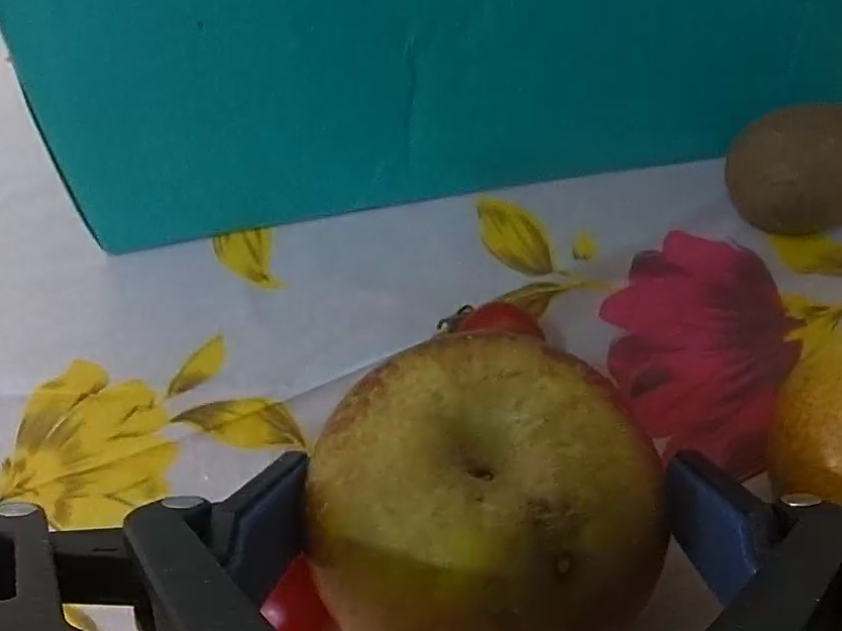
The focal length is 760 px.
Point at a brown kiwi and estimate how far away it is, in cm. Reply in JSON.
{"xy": [810, 168], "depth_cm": 21.2}
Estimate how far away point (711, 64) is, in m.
0.217
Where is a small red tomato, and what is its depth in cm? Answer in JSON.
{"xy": [294, 605], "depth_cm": 14.1}
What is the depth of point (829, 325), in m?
0.211
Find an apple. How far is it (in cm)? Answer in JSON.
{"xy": [485, 505], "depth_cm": 11.7}
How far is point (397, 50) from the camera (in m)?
0.189
